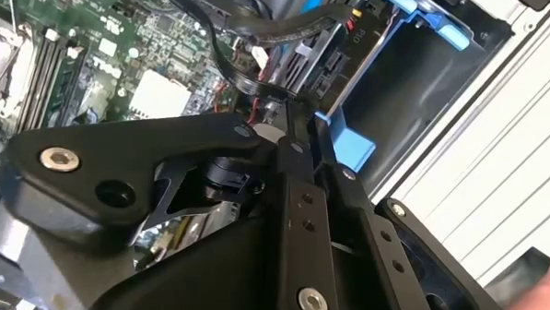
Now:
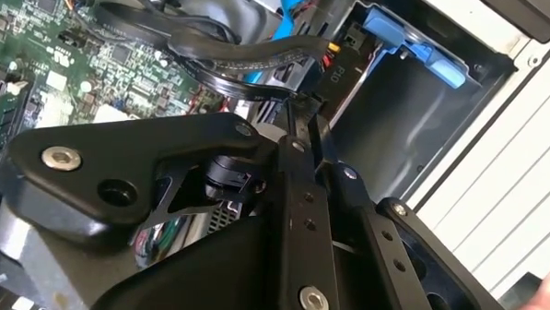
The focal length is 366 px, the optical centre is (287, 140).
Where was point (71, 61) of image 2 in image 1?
[121, 29]
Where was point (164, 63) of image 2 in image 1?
[203, 32]
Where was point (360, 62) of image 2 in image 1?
[379, 26]
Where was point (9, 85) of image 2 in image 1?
[69, 49]
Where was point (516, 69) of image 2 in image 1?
[513, 34]
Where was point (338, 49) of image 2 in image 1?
[360, 14]
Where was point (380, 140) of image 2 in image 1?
[395, 103]
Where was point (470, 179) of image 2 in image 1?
[482, 151]
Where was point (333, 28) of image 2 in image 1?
out of view
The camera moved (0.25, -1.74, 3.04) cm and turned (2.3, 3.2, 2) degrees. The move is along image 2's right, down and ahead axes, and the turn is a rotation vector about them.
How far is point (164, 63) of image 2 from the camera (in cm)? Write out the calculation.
Match in image 1: (203, 32)
Lens distortion: small
Corrected for the turn = (203, 32) rotated by (-2.3, -3.2, -2) degrees = (179, 50)
Parallax in x = 179 - 164 = 15 px
Pixels from centre = 179 - 287 = -108 px
Depth = (focal length · move right - pixels from centre · move ahead) / parallax = (366 · 0.25 - (-108) · 3.04) / 15 = (91.5 - (-328.32)) / 15 = 419.82 / 15 = 28.0 cm
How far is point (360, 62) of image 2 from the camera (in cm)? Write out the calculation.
Match in image 1: (379, 26)
Lens distortion: small
Corrected for the turn = (379, 26) rotated by (-2.3, -3.2, -2) degrees = (353, 40)
Parallax in y = 40 - 62 = -22 px
Pixels from centre = 40 - 140 = -100 px
Depth = (focal length · move down - pixels from centre · move ahead) / parallax = (366 · (-1.74) - (-100) · 3.04) / (-22) = (-636.84 - (-304)) / (-22) = -332.84 / (-22) = 15.1 cm
